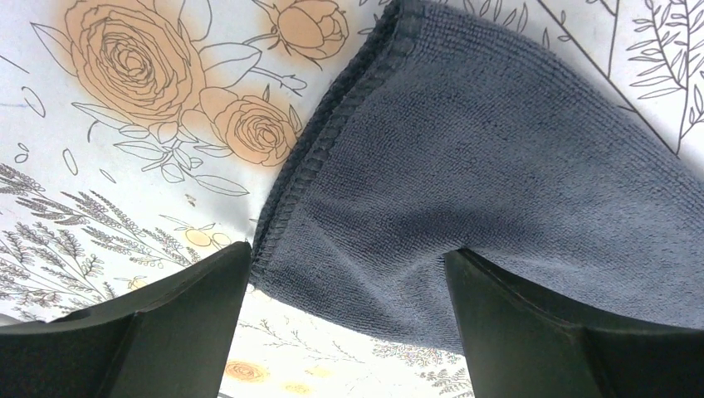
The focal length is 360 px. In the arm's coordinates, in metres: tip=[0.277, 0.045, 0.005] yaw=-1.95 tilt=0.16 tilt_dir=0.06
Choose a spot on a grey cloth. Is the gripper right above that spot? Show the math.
Grey cloth: pixel (465, 149)
Spot straight below the gripper: (347, 244)
Gap right in the picture ≈ 0.040 m
Gap up in the picture ≈ 0.046 m
Picture right, in the arm's axes = (cos(yaw), sin(yaw)) = (cos(-1.95), sin(-1.95)) = (-0.370, -0.929)
Picture up, in the arm's axes = (-sin(yaw), cos(yaw)) = (0.929, -0.370)
Move = gap right · picture right + gap up · picture up = 0.040 · (-0.370, -0.929) + 0.046 · (0.929, -0.370) = (0.028, -0.054) m
New position = tip + move = (0.277, 0.045) + (0.028, -0.054) = (0.305, -0.009) m
Length of the move = √(0.028² + (-0.054)²) = 0.061 m
Lined up (within 0.02 m)? 0.061 ≥ 0.02, so no
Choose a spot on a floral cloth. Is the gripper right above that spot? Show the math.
Floral cloth: pixel (164, 90)
Spot straight below the gripper: (347, 244)
Gap right in the picture ≈ -0.058 m
Gap up in the picture ≈ 0.065 m
Picture right, in the arm's axes = (cos(yaw), sin(yaw)) = (cos(-1.95), sin(-1.95)) = (-0.370, -0.929)
Picture up, in the arm's axes = (-sin(yaw), cos(yaw)) = (0.929, -0.370)
Move = gap right · picture right + gap up · picture up = -0.058 · (-0.370, -0.929) + 0.065 · (0.929, -0.370) = (0.082, 0.030) m
New position = tip + move = (0.277, 0.045) + (0.082, 0.030) = (0.359, 0.075) m
Length of the move = √(0.082² + 0.030²) = 0.087 m
Lined up (within 0.02 m)? 0.087 ≥ 0.02, so no
